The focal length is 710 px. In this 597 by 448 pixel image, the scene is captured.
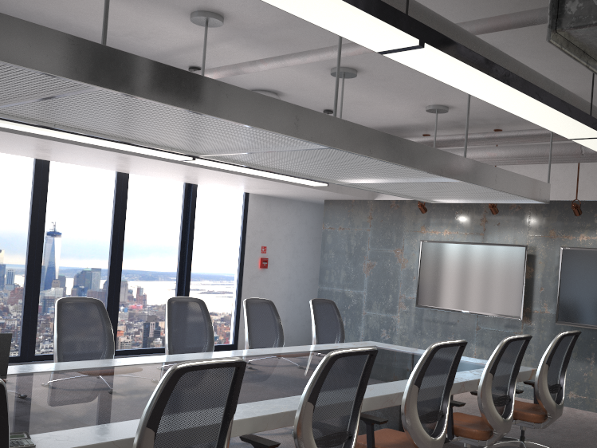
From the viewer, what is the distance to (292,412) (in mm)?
3871

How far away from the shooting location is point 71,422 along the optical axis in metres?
3.33

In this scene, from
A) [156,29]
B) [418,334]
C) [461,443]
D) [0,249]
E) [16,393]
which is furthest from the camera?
[418,334]

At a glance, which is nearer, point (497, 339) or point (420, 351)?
point (420, 351)

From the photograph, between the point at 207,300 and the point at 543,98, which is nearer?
the point at 543,98

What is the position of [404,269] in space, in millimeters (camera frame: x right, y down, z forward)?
(1549, 659, 10254)

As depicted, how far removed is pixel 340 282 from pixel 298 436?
299 inches

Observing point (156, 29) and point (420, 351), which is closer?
point (156, 29)

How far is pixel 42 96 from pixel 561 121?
273cm

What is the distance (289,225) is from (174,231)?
2335 millimetres

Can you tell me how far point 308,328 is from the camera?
12.5 meters

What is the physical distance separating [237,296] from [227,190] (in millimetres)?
1692

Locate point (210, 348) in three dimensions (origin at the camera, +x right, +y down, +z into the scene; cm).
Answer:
(-79, 112, 633)

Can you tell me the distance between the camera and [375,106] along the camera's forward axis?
7.99 metres

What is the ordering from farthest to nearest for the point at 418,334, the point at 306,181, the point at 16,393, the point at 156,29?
the point at 418,334 > the point at 306,181 > the point at 156,29 > the point at 16,393

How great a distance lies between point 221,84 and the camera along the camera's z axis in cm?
375

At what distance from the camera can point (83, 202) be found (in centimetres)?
937

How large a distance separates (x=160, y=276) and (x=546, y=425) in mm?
6184

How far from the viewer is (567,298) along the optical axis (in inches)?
333

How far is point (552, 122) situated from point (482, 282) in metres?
5.59

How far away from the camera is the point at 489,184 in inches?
233

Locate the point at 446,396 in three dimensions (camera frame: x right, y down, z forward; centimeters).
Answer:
(95, 111, 447)

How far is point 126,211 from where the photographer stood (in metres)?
9.84
